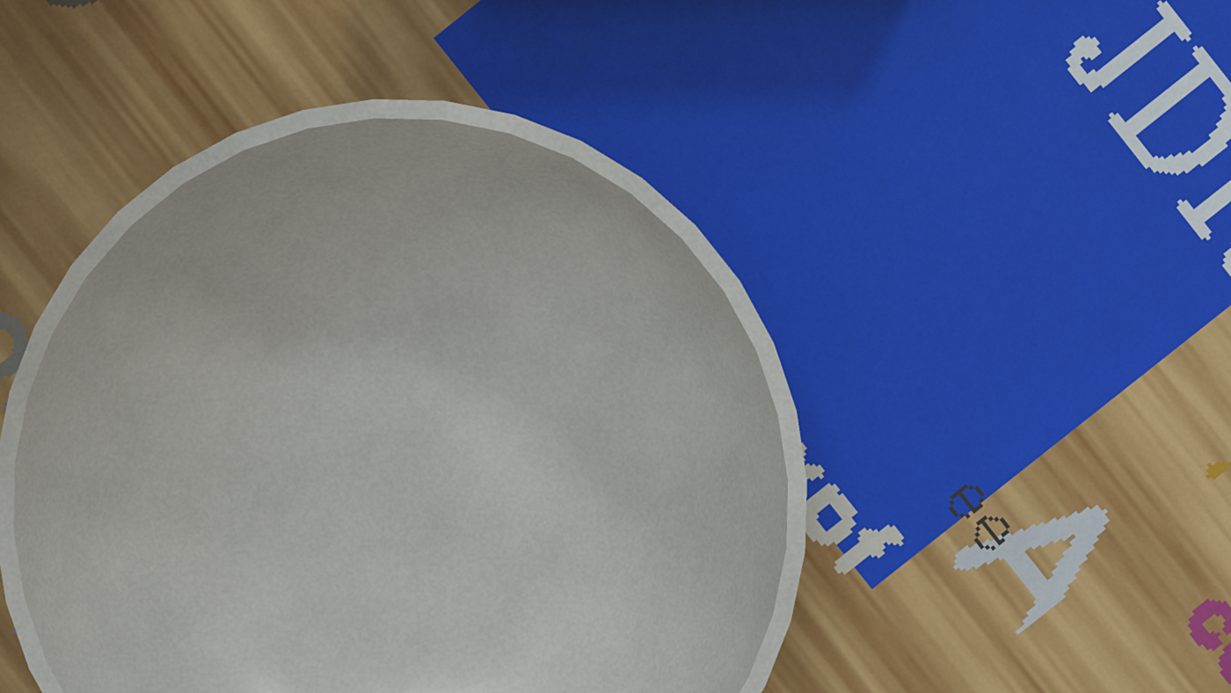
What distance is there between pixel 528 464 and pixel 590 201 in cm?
5.0

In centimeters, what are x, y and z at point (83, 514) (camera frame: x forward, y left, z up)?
(37.3, 8.8, -2.8)

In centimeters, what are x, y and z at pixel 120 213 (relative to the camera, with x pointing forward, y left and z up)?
(35.6, 7.8, 2.1)

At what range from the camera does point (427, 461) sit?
38.8 cm

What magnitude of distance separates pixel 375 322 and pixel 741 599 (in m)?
0.079

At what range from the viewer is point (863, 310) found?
391 mm

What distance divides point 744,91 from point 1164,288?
3.17 inches

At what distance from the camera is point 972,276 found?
1.284 feet

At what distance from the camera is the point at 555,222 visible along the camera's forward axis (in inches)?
14.77

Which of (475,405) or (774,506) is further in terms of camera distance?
(475,405)

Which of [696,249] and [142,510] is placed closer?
[696,249]

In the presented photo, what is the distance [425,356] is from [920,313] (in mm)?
86

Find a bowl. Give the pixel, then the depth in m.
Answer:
[401, 428], 0.388 m

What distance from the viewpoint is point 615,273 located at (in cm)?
37.6

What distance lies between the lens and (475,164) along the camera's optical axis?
14.54 inches

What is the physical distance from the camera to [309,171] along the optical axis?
369mm

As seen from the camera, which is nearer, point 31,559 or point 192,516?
point 31,559

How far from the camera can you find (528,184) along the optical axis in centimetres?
37.0
